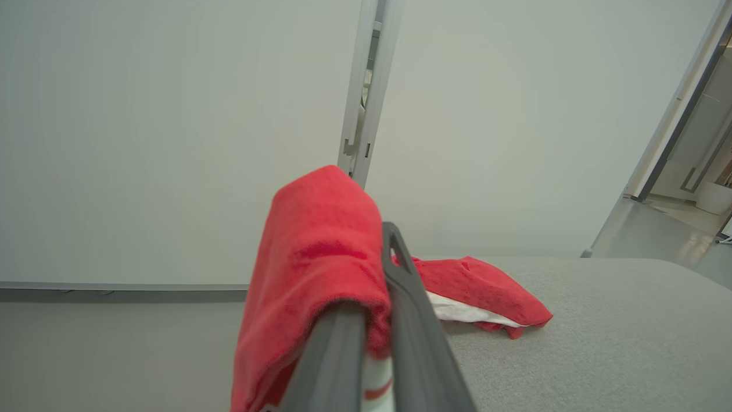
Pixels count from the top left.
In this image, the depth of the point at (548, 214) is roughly 95.5 centimeters.
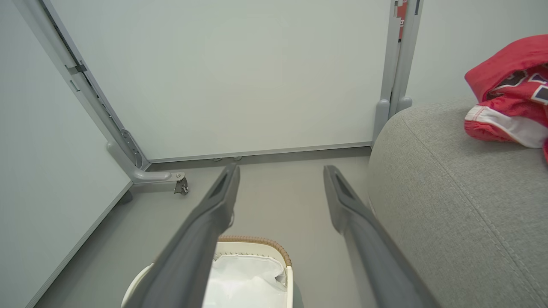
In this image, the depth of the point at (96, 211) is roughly 65.8 centimeters.
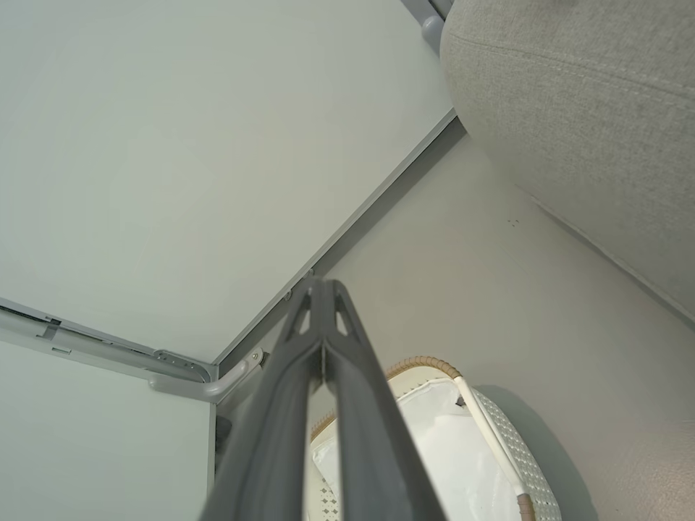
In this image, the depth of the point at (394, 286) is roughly 72.5 centimeters.
